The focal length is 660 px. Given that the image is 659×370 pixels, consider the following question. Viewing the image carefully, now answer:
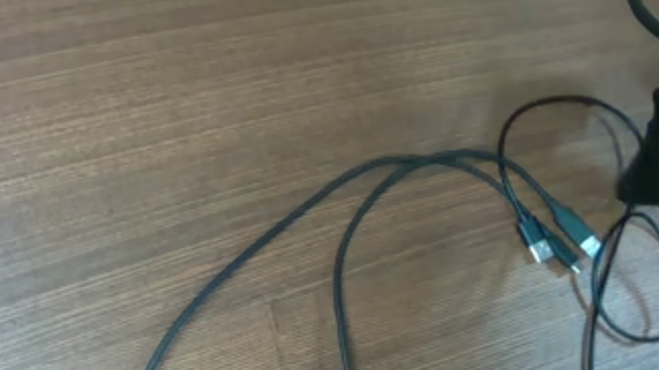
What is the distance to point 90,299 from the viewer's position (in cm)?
36.0

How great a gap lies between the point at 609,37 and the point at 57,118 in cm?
40.7

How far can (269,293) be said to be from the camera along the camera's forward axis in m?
0.385

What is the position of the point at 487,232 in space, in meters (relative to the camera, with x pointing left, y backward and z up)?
(-0.105, -0.434, -0.032)

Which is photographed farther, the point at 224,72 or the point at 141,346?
the point at 224,72

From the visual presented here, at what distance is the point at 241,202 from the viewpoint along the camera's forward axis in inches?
15.73

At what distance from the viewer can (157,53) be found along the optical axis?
418 mm

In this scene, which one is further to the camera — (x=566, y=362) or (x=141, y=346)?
(x=566, y=362)

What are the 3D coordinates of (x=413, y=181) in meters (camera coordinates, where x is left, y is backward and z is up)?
(-0.056, -0.433, 0.002)

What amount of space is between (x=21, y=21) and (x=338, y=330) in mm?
266

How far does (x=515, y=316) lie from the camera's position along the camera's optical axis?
41.9 cm

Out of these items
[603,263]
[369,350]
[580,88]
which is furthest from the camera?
[580,88]

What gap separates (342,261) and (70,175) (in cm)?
16.6

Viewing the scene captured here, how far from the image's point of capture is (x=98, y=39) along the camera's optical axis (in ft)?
1.349

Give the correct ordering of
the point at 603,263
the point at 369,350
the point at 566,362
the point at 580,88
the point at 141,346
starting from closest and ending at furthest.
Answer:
1. the point at 141,346
2. the point at 369,350
3. the point at 566,362
4. the point at 603,263
5. the point at 580,88

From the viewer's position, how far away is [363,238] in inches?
16.18

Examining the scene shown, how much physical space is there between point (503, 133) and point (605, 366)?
171mm

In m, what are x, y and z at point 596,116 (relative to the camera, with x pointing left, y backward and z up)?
(-0.200, -0.489, 0.051)

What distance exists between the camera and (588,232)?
44.7 centimetres

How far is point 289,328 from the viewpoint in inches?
15.02

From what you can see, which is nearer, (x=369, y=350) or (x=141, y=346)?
(x=141, y=346)

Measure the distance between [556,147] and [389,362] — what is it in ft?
0.660

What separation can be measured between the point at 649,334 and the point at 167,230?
12.82 inches
